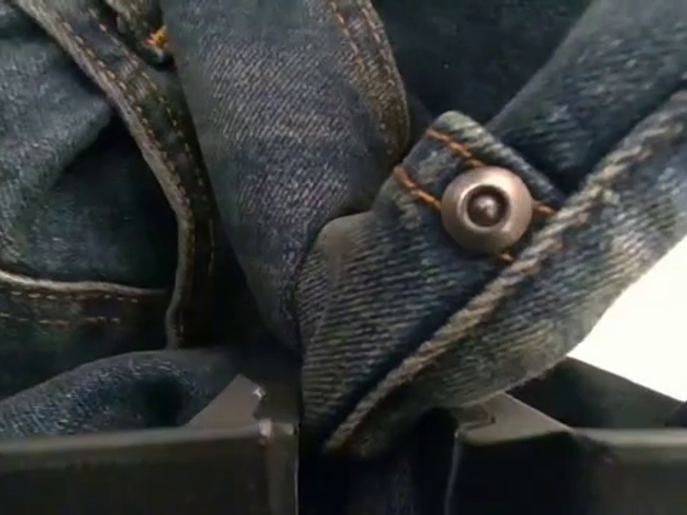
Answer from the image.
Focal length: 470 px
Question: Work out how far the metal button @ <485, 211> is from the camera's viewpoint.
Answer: 6.8 cm.

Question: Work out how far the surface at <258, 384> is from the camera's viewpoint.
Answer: 7.3 cm.

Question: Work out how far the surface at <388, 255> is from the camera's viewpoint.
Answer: 7.2 cm.

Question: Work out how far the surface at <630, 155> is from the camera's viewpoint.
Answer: 6.3 cm.

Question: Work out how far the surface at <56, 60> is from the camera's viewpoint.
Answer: 13.2 cm.

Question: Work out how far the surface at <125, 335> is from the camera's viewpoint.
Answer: 13.6 cm.

